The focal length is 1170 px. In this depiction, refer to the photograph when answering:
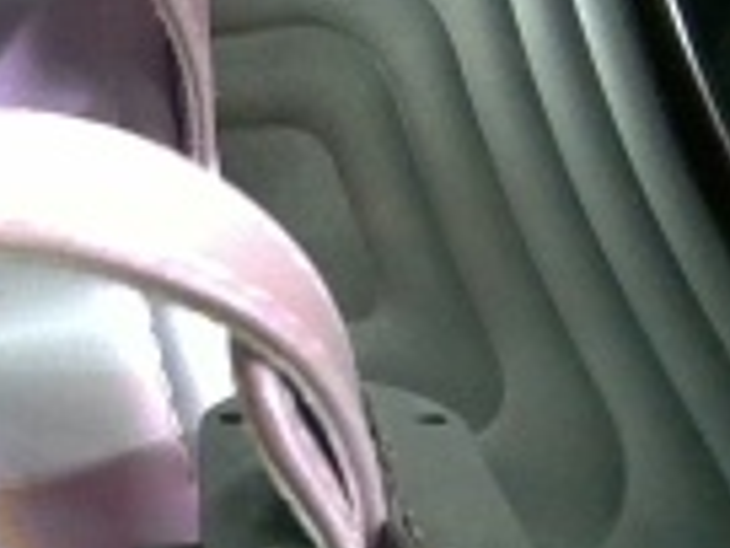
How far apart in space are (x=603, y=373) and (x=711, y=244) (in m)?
0.044

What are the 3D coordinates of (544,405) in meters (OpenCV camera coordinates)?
(0.031, 0.024, 0.210)

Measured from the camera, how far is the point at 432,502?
8.9cm

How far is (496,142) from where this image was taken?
0.780 feet

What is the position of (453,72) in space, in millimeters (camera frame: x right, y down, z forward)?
(16, -39, 242)

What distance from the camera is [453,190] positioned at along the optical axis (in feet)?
0.745

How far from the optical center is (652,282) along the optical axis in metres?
0.235

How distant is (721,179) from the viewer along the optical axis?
9.91 inches

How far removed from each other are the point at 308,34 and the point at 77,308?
111mm

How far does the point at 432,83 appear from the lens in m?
0.238

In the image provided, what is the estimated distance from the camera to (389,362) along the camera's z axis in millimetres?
201

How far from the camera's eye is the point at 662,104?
0.854 feet

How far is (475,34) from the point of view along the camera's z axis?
24.9cm

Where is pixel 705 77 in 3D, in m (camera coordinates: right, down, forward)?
(0.070, -0.040, 0.261)

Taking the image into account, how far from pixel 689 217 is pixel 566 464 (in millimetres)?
69

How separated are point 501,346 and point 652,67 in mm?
84
